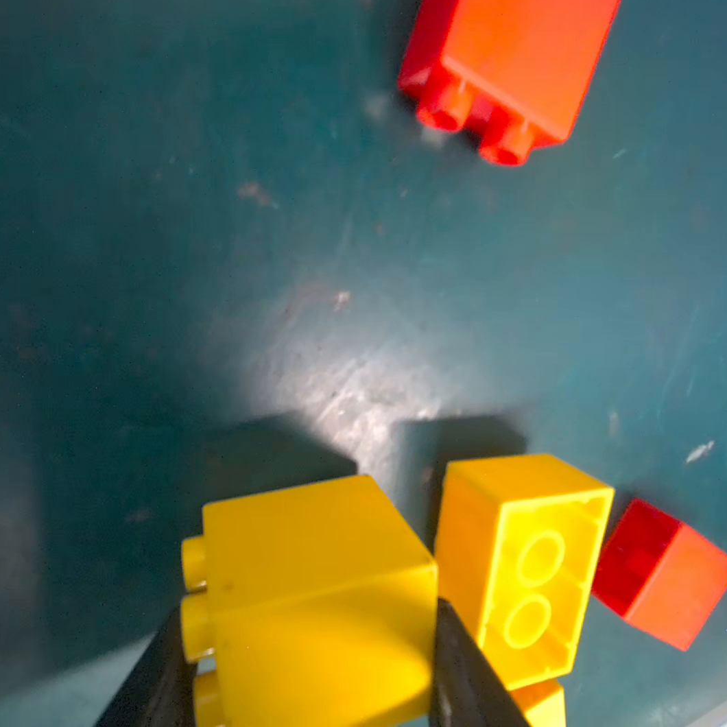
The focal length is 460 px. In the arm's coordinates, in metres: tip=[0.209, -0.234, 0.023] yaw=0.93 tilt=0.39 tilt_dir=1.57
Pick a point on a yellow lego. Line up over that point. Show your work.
Yellow lego: pixel (309, 568)
Going straight down, the gripper lands at: (304, 613)
Error right in the picture ≈ -0.003 m
Error up in the picture ≈ 0.019 m
Picture right, in the arm's axes = (cos(yaw), sin(yaw)) = (cos(0.93), sin(0.93)) = (0.598, 0.802)
Picture up, in the arm's axes = (-sin(yaw), cos(yaw)) = (-0.802, 0.598)
Move = error right × picture right + error up × picture up = -0.003 × (0.598, 0.802) + 0.019 × (-0.802, 0.598) = (-0.017, 0.009) m
Target = tip + move = (0.209, -0.234) + (-0.017, 0.009) = (0.192, -0.225) m
Length of the move = √((-0.017)² + 0.009²) = 0.019 m
Lined up already (within 0.02 m)? 0.019 < 0.02, so yes
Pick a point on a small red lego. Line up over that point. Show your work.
Small red lego: pixel (666, 574)
Going straight down, the gripper lands at: (304, 613)
Error right in the picture ≈ 0.115 m
Error up in the picture ≈ -0.023 m, ignoring height (the point only appears above the landing spot because of the viewpoint)
Picture right, in the arm's axes = (cos(yaw), sin(yaw)) = (cos(0.93), sin(0.93)) = (0.598, 0.802)
Picture up, in the arm's axes = (-sin(yaw), cos(yaw)) = (-0.802, 0.598)
Move = error right × picture right + error up × picture up = 0.115 × (0.598, 0.802) + (-0.023) × (-0.802, 0.598) = (0.087, 0.078) m
Target = tip + move = (0.209, -0.234) + (0.087, 0.078) = (0.296, -0.156) m
Length of the move = √(0.087² + 0.078²) = 0.117 m
Lined up already (within 0.02 m)? 0.117 ≥ 0.02, so no
